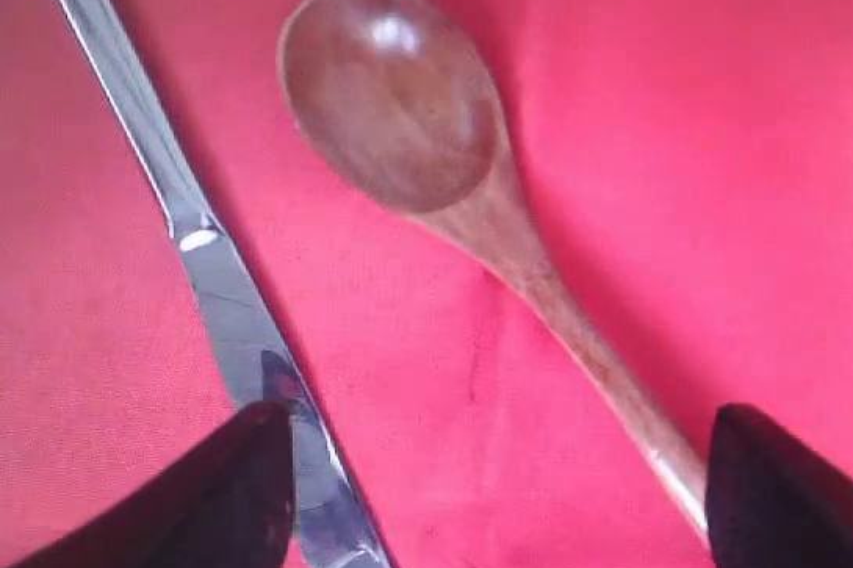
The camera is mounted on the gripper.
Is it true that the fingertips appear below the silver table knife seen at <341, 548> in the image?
No.
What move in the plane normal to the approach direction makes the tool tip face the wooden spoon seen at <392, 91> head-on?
Left: 0.021 meters, then up: 0.045 meters.
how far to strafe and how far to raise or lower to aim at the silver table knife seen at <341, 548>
Left: 0.032 meters, then down: 0.045 meters.
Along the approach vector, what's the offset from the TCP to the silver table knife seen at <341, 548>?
0.030 meters.
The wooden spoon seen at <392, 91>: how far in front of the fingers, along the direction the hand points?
0.065 meters.
